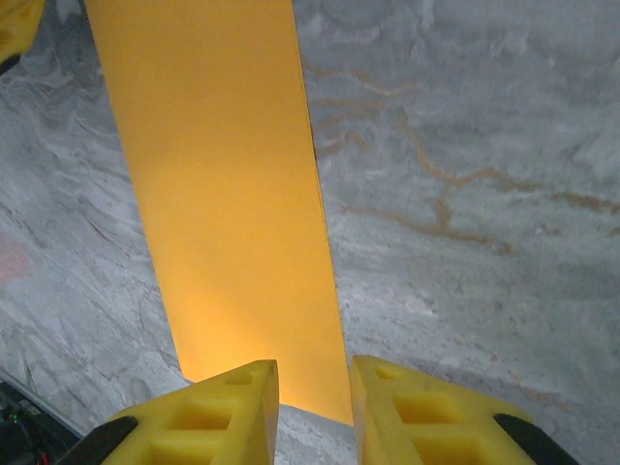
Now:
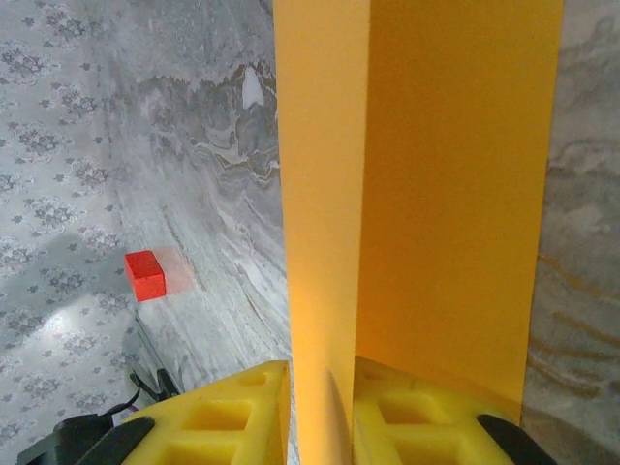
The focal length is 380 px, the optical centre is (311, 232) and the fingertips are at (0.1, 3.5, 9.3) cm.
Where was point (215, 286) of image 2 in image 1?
[56, 235]
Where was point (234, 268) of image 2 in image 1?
[75, 202]
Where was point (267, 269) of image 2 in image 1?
[110, 183]
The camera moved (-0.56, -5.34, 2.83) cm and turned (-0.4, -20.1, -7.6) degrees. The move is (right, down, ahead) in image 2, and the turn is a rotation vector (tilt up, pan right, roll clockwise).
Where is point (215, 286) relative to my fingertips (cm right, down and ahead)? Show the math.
Same point in image 1: (56, 235)
Lens distortion: small
Corrected for the turn = (56, 235) rotated by (0.4, 20.1, 7.6) degrees = (219, 211)
Shift in y = 211 - 286 = -75 px
Pixels from centre = 211 - 232 = -21 px
Depth = (focal length * move down - pixels from centre * move ahead) / shift = (380 * (-5.34) - (-21) * 2.83) / (-75) = (-2029.2 - (-59.43)) / (-75) = -1969.77 / (-75) = 26.3 cm
Right of the camera = (x - centre x) * depth / focal length = (215 - 311) * 26.3 / 380 = -6.6 cm
Down from the camera = (y - centre y) * depth / focal length = (286 - 232) * 26.3 / 380 = 3.7 cm
Offset = (right, down, depth) - fingertips = (-6.6, 3.7, 26.3) - (0.1, 3.5, 9.3) = (-6.7, 0.2, 17.0) cm
If I closed now, would that point be between the fingertips? no
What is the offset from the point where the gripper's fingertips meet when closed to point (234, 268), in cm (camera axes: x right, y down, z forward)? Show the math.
Same point in image 1: (75, 202)
Lens distortion: small
Corrected for the turn = (75, 202) rotated by (0.4, 20.1, 7.6) degrees = (237, 185)
Shift in y = 185 - 268 = -83 px
Pixels from centre = 185 - 232 = -47 px
Depth = (focal length * move down - pixels from centre * move ahead) / shift = (380 * (-5.34) - (-47) * 2.83) / (-83) = (-2029.2 - (-133.01)) / (-83) = -1896.19 / (-83) = 22.8 cm
Right of the camera = (x - centre x) * depth / focal length = (234 - 311) * 22.8 / 380 = -4.6 cm
Down from the camera = (y - centre y) * depth / focal length = (268 - 232) * 22.8 / 380 = 2.2 cm
Offset = (right, down, depth) - fingertips = (-4.6, 2.2, 22.8) - (0.1, 3.5, 9.3) = (-4.7, -1.3, 13.5) cm
If I closed now, would that point be between the fingertips? no
